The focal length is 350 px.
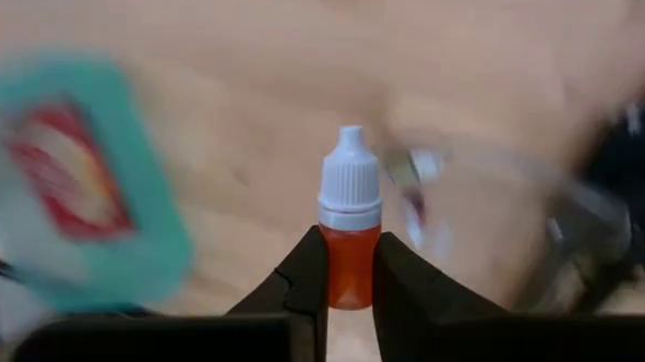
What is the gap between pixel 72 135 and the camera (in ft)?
1.246

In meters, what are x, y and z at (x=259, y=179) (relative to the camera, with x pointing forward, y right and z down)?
(0.368, -0.066, -0.002)

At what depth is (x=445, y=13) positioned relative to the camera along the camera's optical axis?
11.14 inches

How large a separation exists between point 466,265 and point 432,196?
88 mm

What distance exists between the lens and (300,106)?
13.03 inches

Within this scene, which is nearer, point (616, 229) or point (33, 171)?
point (616, 229)

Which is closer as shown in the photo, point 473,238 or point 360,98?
point 360,98

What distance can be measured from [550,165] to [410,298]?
315 millimetres

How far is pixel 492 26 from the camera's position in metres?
0.282

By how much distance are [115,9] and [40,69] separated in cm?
11.2

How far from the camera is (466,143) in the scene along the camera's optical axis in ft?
1.053

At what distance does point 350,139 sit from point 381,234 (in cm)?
2.8

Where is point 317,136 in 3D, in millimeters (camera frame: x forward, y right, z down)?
(340, -5, -42)

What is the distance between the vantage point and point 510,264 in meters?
0.363

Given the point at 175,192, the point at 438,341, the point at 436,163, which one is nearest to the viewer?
the point at 438,341

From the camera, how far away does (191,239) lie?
0.414m

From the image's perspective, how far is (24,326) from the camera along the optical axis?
530 mm

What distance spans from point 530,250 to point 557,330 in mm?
372

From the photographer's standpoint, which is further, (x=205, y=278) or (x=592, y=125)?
(x=205, y=278)

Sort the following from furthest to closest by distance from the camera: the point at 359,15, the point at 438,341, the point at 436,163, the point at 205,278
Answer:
the point at 205,278 > the point at 436,163 > the point at 359,15 > the point at 438,341

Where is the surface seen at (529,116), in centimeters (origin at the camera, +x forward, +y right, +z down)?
(30.4, 17.7, -5.5)

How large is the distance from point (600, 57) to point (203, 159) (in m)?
0.362

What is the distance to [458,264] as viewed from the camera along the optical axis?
1.221 ft
